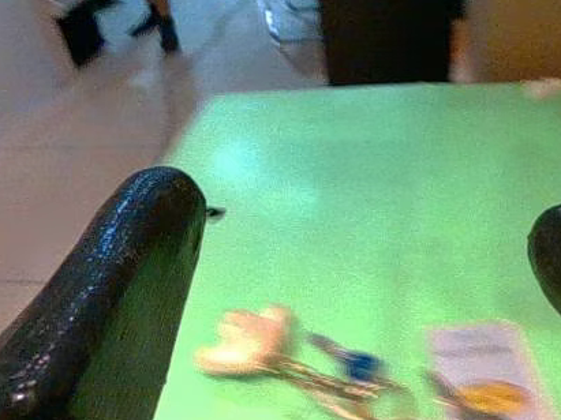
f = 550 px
Depth of the spot at pixel (120, 297) from the viewer?
7.1 centimeters
What's the distance to the keys at (351, 372) from the camera position?
27.7 centimeters
How far away from the viewer does the small printed tag at (489, 396) sit?
25.7 centimeters
How far is the spot at pixel (494, 314) to the keys at (351, 372)?
8.8 centimeters
So how far away from us is the spot at pixel (112, 362) in this picture?
7.0 centimeters
In this image, is the spot at pixel (408, 314) over 60 centimeters away from the camera? Yes or no?
No
Which is farther from the spot the photo was taken from, the spot at pixel (516, 363) or the spot at pixel (367, 25)?
The spot at pixel (367, 25)
Depth reading at the spot at pixel (343, 407)?
26.6 centimeters
